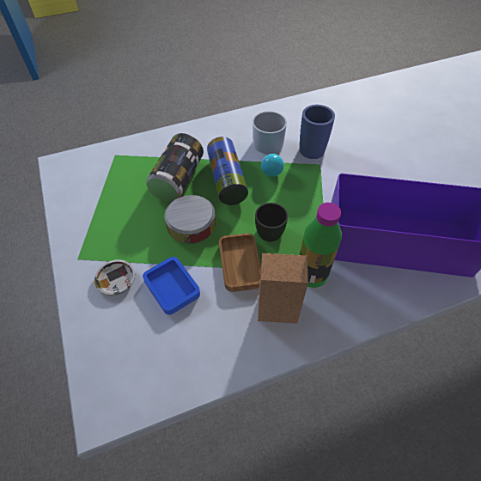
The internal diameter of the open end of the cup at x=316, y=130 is 0.051 metres.
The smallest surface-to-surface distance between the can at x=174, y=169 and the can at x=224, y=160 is 0.008 metres.
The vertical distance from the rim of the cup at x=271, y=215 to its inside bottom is 0.042 metres.
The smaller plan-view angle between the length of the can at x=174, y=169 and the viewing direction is 18 degrees.
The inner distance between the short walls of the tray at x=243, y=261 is 0.091 metres.
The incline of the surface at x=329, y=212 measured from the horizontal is 0 degrees.
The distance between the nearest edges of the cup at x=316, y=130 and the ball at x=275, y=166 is 0.058 metres.
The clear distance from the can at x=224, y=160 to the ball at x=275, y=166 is 0.040 metres.
